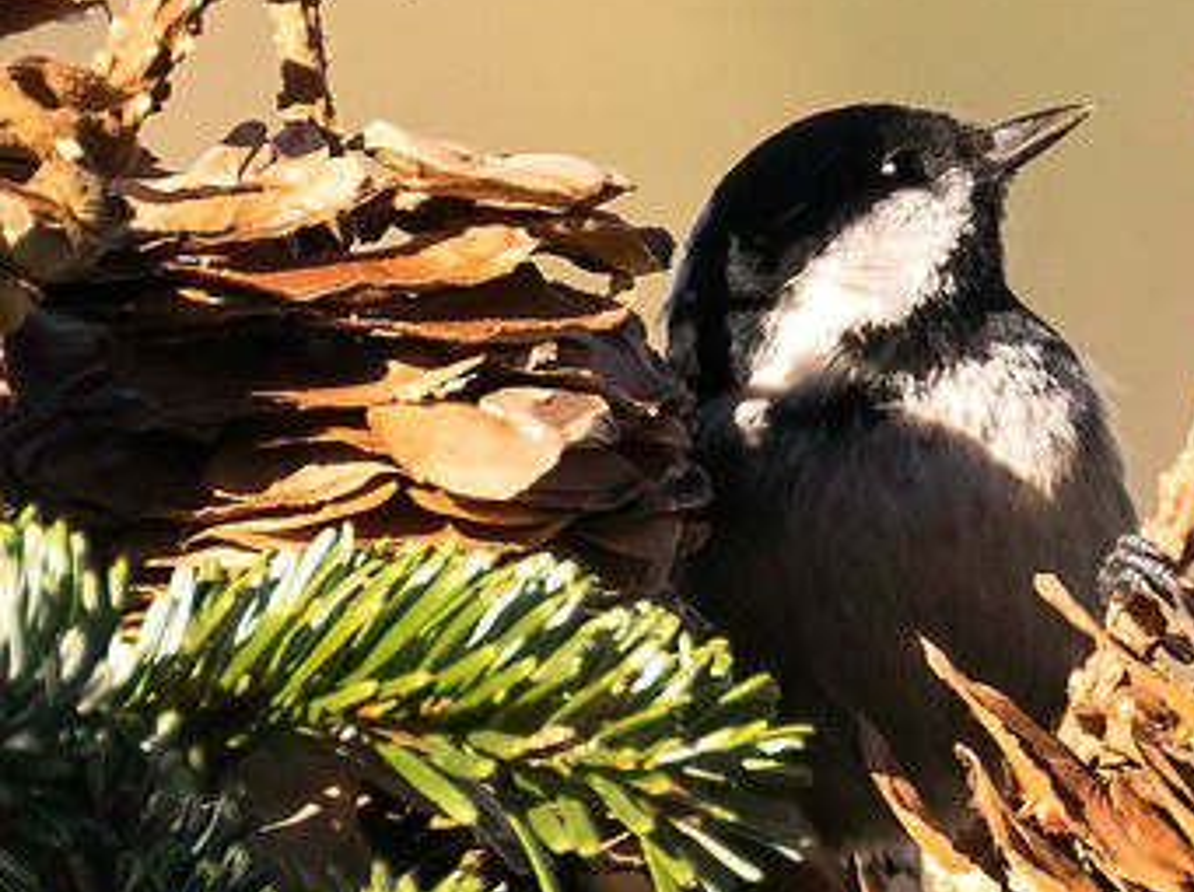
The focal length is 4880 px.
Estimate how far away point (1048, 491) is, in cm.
30.5
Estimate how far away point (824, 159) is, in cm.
33.2
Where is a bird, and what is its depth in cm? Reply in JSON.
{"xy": [891, 442], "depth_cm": 30.5}
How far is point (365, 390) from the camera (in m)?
0.20
